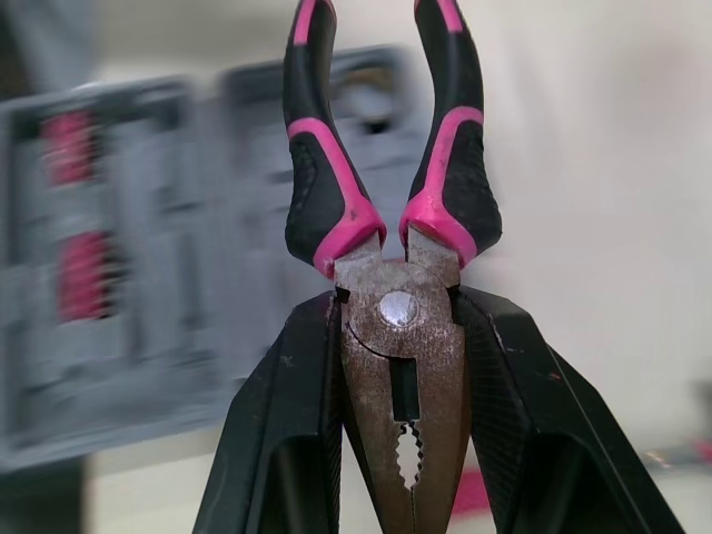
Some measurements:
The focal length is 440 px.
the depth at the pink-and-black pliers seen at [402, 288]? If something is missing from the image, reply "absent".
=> Estimated at 86 mm.
